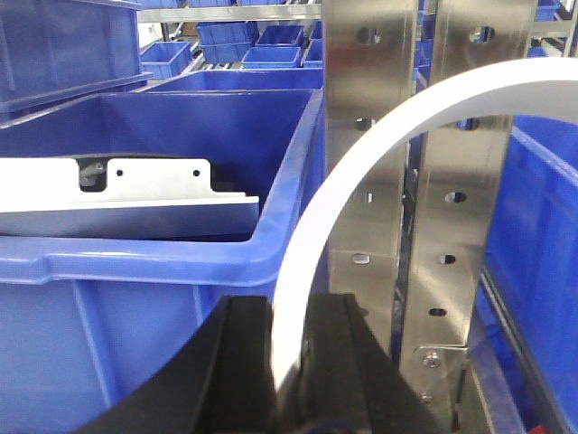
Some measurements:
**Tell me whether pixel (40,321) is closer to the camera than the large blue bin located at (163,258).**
No.

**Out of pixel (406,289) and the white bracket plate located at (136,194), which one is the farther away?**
Pixel (406,289).

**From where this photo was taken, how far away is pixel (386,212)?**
29.6 cm.

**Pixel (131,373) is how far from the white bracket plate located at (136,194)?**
11.9 cm.

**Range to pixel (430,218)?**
29.0 cm.

